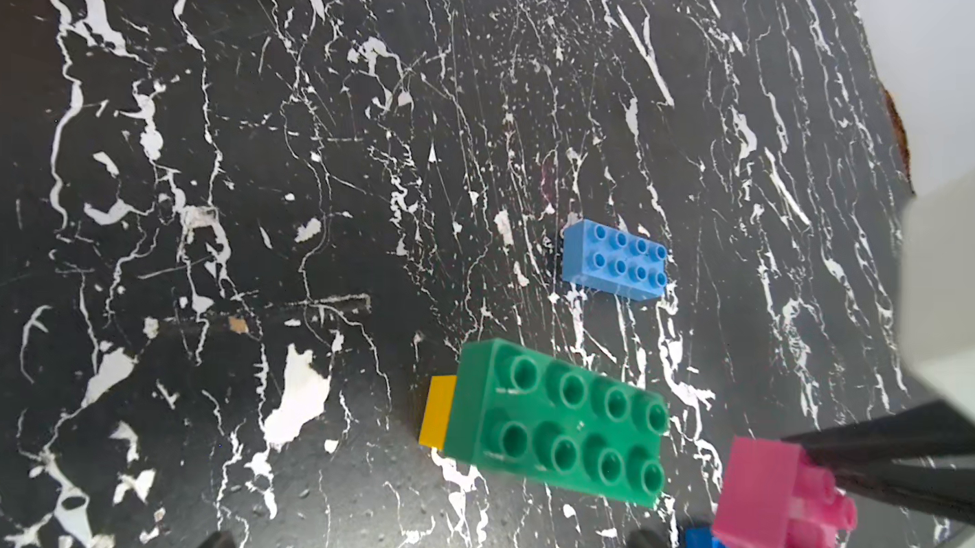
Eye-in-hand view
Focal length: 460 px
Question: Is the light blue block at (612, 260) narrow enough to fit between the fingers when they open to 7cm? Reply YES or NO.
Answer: YES.

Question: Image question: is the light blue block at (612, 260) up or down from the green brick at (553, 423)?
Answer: Up.

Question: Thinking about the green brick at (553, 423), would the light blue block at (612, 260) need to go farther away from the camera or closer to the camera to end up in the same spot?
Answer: Closer.

